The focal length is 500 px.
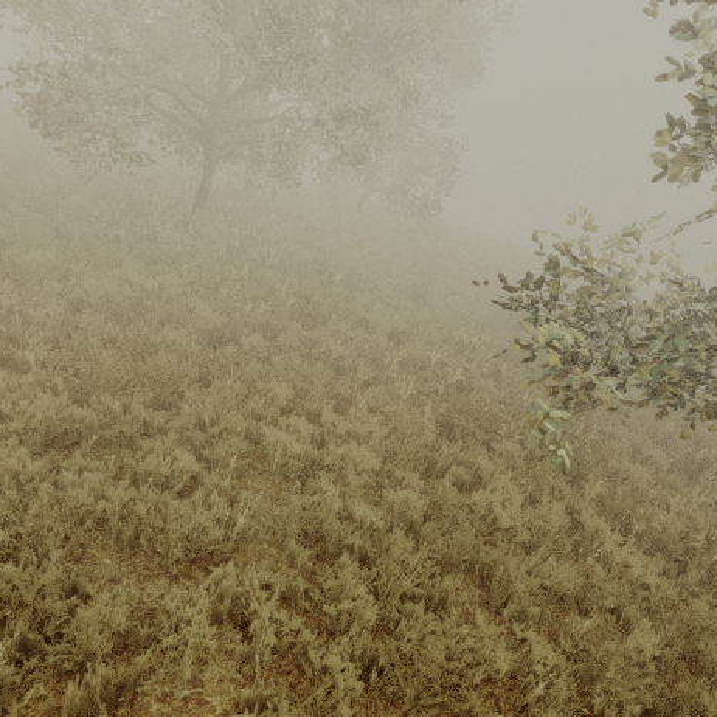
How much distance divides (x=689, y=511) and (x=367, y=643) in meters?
5.41

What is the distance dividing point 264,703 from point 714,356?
5899mm

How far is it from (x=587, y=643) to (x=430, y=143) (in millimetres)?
24264

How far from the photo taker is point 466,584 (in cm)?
515

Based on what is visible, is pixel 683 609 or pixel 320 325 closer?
pixel 683 609

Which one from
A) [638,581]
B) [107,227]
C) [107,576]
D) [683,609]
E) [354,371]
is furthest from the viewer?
[107,227]

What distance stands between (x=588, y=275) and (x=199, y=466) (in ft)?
17.2

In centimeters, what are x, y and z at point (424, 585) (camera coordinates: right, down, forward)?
(62, 207, 455)

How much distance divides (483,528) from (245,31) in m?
14.6

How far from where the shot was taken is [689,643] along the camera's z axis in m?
4.80

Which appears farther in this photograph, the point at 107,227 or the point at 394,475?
the point at 107,227

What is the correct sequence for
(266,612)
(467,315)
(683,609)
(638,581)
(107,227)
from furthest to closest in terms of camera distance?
(467,315) > (107,227) > (638,581) > (683,609) > (266,612)

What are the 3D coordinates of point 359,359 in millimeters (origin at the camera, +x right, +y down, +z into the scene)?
(47, 2, 9183)

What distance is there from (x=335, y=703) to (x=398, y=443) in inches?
141

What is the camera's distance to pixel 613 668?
3.96 m

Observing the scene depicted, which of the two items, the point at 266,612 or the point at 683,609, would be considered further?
the point at 683,609

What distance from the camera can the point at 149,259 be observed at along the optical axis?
36.5 feet

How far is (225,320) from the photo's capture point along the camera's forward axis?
856 cm

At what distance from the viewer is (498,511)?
18.3 ft

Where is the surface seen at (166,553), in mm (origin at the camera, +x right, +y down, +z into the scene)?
(-1612, 1653, 4414)

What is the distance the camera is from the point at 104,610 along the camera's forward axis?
11.7ft

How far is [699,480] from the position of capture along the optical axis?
313 inches

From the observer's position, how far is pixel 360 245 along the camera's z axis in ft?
59.4
